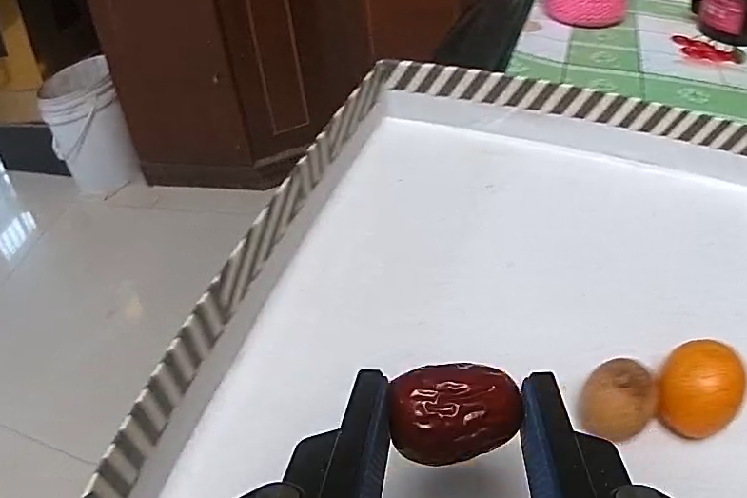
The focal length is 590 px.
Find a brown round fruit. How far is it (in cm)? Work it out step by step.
Location: (620, 388)
Edge pixels: (579, 399), (657, 399)
Size in the image = 657 - 579 = 78 px
Physical size ≈ 2.6 cm
Distance = focal length * physical size / size in the image = 590 * 2.6 / 78 = 19.7 cm
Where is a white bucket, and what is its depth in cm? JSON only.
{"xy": [76, 100], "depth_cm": 142.9}
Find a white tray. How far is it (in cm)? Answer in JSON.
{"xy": [515, 225], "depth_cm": 27.2}
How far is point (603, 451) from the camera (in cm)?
9.2
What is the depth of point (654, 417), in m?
0.197
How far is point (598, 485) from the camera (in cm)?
8.4
